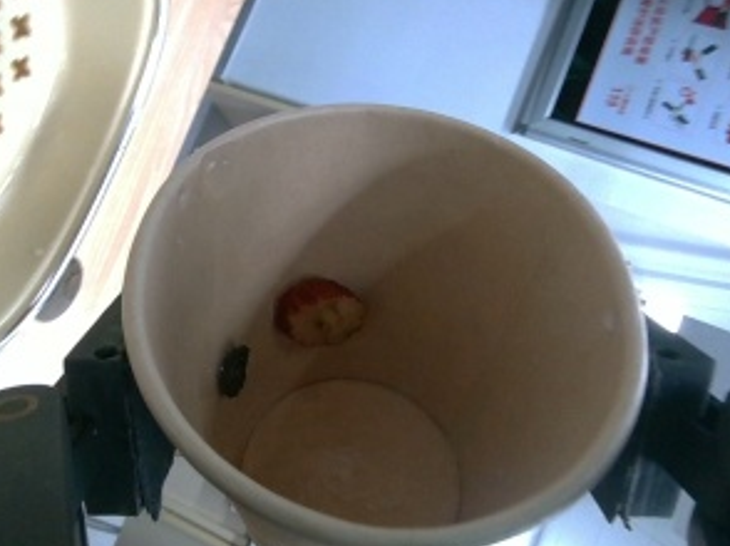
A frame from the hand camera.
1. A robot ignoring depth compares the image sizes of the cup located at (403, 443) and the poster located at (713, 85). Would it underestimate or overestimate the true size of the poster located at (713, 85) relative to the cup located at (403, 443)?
underestimate
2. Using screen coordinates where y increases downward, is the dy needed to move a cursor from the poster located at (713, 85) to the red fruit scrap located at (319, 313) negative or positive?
positive
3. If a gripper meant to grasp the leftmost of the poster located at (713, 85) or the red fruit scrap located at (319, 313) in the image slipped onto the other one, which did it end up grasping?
the poster
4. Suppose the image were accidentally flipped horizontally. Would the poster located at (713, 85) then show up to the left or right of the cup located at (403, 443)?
left
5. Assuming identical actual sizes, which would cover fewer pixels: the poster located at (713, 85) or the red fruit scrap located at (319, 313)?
the poster
